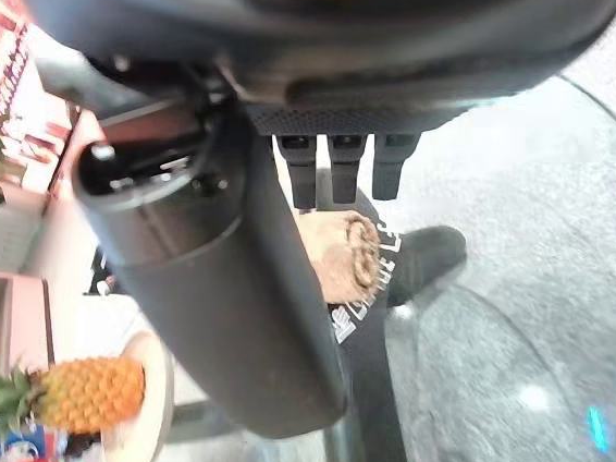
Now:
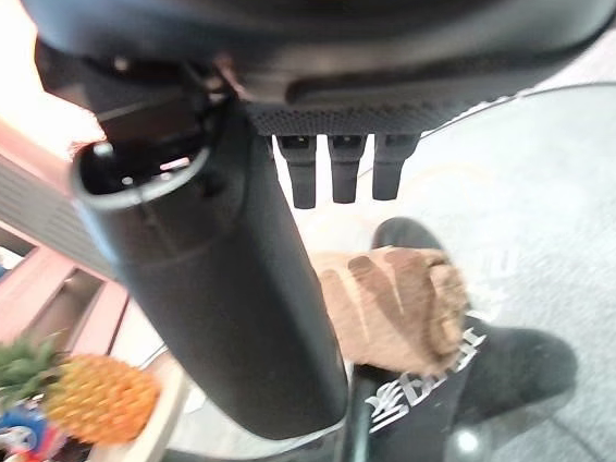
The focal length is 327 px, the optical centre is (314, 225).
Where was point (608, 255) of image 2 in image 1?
[480, 151]
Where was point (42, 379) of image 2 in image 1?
[31, 398]
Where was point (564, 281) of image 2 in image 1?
[451, 179]
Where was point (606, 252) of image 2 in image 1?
[478, 149]
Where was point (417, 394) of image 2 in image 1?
[360, 312]
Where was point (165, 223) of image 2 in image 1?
on the gripper
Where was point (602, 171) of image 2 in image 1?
hidden
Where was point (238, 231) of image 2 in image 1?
on the gripper
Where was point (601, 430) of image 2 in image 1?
[486, 282]
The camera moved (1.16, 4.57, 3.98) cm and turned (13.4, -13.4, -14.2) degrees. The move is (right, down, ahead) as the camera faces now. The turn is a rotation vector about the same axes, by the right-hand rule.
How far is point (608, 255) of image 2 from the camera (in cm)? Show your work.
Match in image 1: (480, 151)
Lens distortion: small
Without the rotation = (480, 151) rotated by (-13.4, 13.4, 14.2) degrees = (594, 282)
Shift in y = 282 − 255 = 27 px
Pixels from centre = 282 − 225 = 57 px
Depth = (focal length × move down − pixels from centre × move ahead) / shift = (327 × 4.57 − 57 × 3.98) / 27 = (1494.39 − 226.86) / 27 = 1267.53 / 27 = 46.9 cm
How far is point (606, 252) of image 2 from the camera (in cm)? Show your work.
Match in image 1: (478, 149)
Lens distortion: small
Without the rotation = (478, 149) rotated by (-13.4, 13.4, 14.2) degrees = (592, 280)
Shift in y = 280 − 252 = 28 px
Pixels from centre = 280 − 225 = 55 px
Depth = (focal length × move down − pixels from centre × move ahead) / shift = (327 × 4.57 − 55 × 3.98) / 28 = (1494.39 − 218.9) / 28 = 1275.49 / 28 = 45.6 cm
